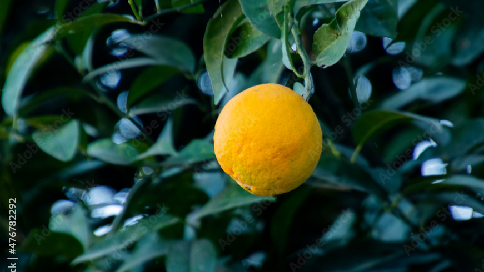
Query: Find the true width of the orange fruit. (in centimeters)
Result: About 7.0 cm.
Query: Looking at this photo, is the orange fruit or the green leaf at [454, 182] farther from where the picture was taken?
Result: The green leaf.
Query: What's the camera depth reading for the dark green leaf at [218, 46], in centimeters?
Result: About 46.5 cm.
